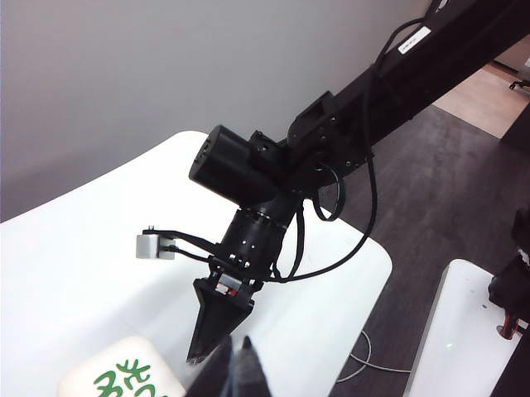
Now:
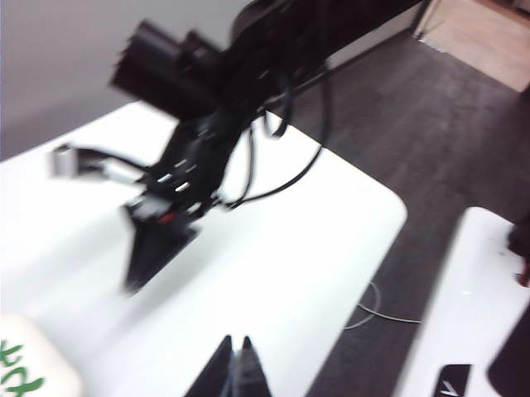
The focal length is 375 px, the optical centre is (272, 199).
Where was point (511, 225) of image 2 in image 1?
[491, 277]
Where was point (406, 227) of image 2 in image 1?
[395, 273]
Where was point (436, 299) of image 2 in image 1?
[422, 355]
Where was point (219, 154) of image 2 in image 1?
moved
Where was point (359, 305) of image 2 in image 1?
[352, 356]
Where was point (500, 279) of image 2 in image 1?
[484, 332]
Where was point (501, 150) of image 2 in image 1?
[484, 195]
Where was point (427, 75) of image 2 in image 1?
[410, 124]
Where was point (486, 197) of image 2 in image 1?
[473, 241]
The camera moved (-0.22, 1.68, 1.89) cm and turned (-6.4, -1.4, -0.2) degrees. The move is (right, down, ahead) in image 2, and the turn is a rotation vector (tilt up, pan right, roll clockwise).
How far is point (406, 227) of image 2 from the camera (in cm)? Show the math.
Match in image 1: (395, 273)
Lens distortion: small
Without the rotation = (395, 273) rotated by (6.4, 1.4, 0.2) degrees = (403, 231)
Parallax in y = 231 − 227 = 4 px, too small to triangulate
Depth ≈ 156.0 cm
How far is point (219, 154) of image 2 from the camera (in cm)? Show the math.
Match in image 1: it moved, so can't triangulate
Depth ≈ 32.1 cm
